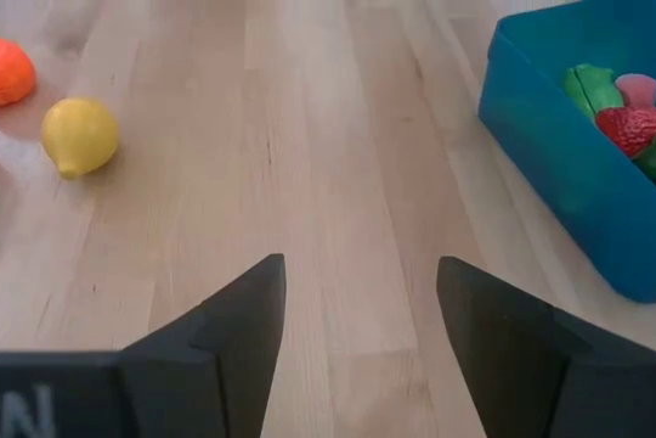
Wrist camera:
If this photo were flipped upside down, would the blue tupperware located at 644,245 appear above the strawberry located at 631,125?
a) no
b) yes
b) yes
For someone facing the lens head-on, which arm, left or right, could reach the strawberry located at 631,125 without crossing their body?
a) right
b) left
b) left
